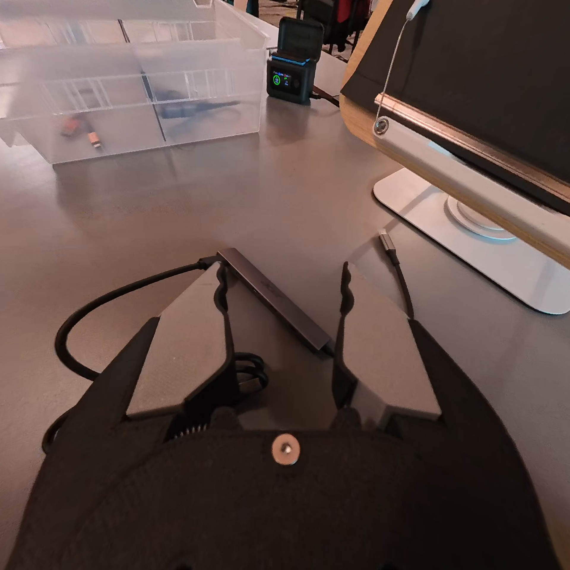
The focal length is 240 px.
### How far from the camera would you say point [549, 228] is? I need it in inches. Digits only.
5.7

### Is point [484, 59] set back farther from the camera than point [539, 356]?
No

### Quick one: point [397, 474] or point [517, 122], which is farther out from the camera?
point [517, 122]

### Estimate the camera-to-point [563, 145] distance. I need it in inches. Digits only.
5.8

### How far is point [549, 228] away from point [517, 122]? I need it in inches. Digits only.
2.9

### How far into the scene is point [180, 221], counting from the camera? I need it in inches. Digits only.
9.8

